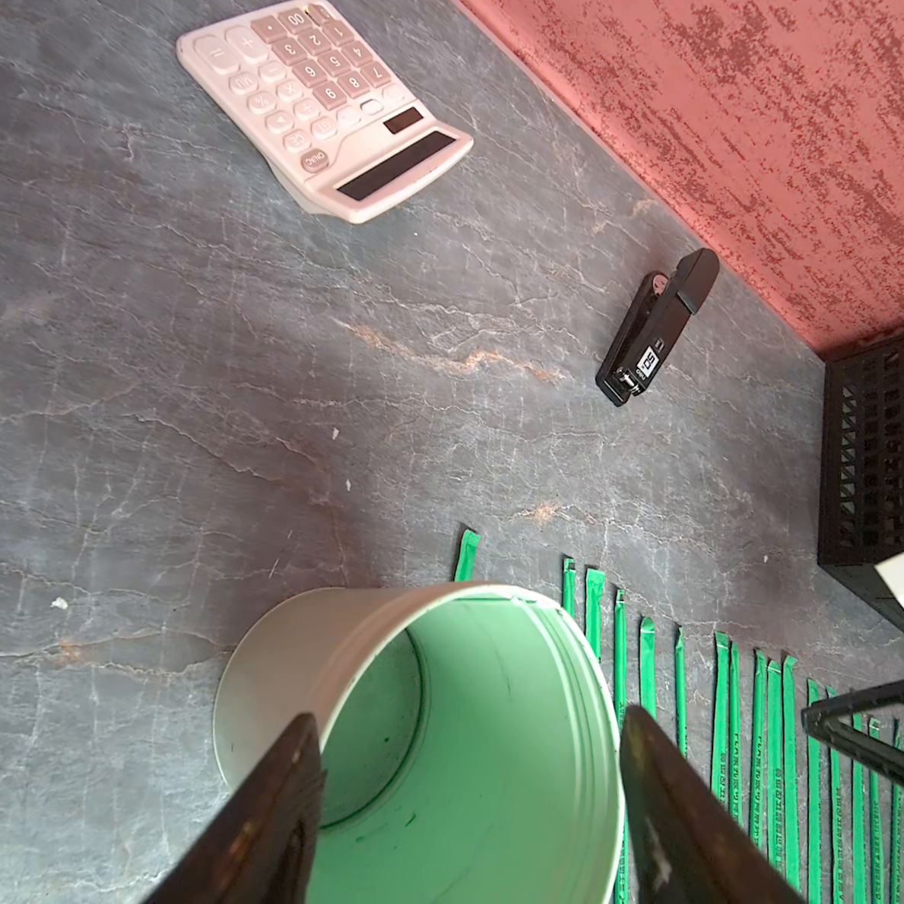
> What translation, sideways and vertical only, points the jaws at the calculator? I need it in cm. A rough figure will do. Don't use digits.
left seven centimetres and up ten centimetres
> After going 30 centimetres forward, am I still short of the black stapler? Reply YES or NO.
YES
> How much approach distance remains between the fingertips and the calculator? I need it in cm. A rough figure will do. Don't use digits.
thirty centimetres
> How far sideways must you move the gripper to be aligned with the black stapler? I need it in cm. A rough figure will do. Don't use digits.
right seventeen centimetres
